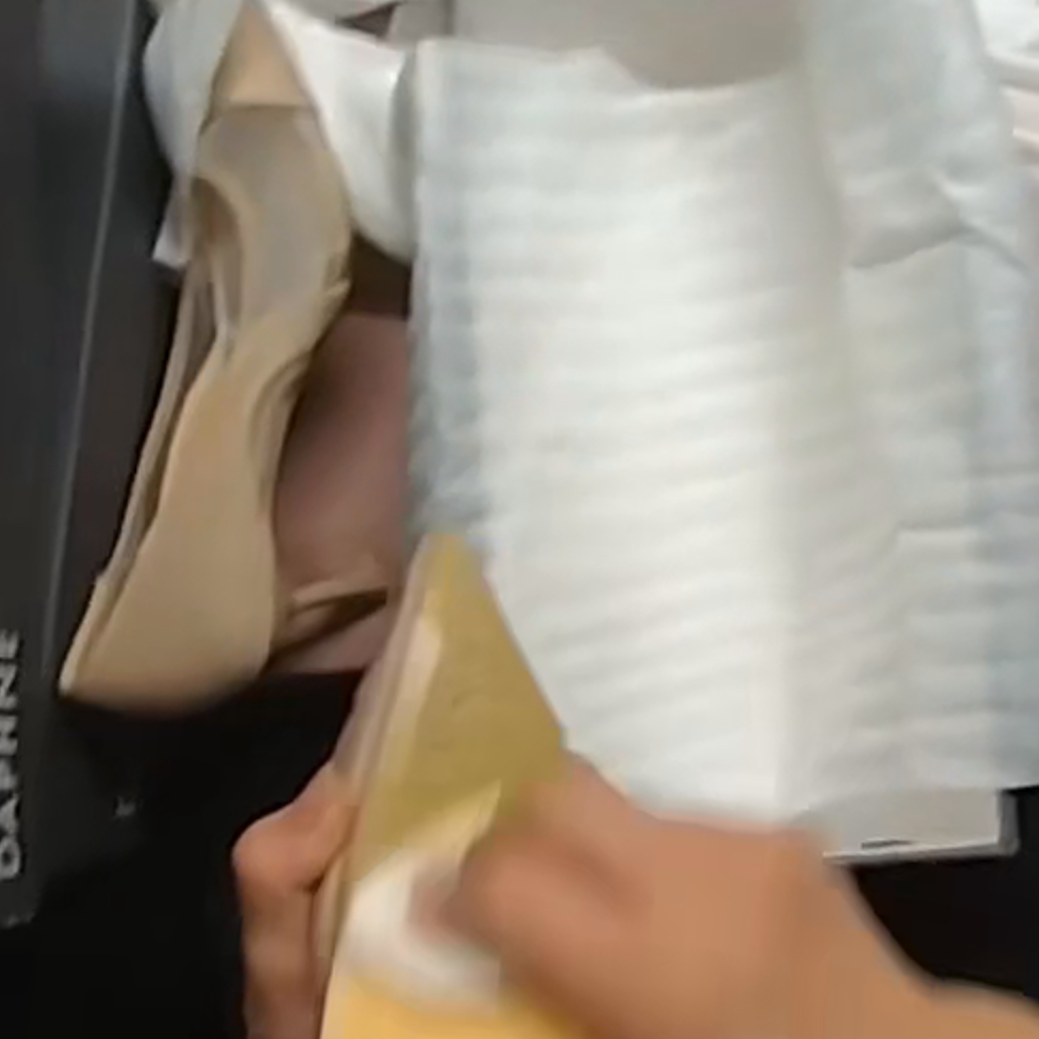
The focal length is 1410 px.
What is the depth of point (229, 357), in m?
0.45
